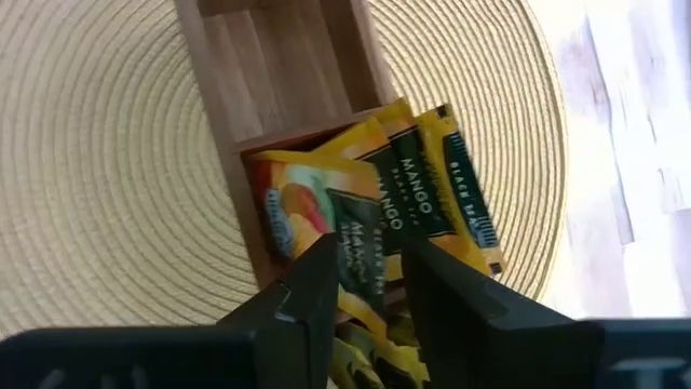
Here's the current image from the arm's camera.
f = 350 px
In this wrist-cam shot, is the yellow tea sachet seen at (445, 144) on the left or the right side of the fingers?
Right.
For alignment with the wooden tray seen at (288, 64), would you move the gripper left or right?
Left.
fingertips to the yellow tea sachet seen at (445, 144), forward component along the tool axis only? A rough figure will do.
Around 3 cm.
How far forward, along the gripper's axis, is the wooden tray from the tips of the jaws? A rough figure will do.
Around 10 cm.
